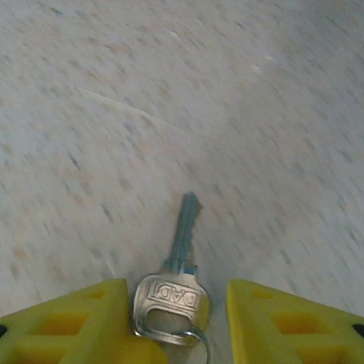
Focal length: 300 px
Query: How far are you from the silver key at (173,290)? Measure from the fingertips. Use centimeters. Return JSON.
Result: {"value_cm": 0.9}
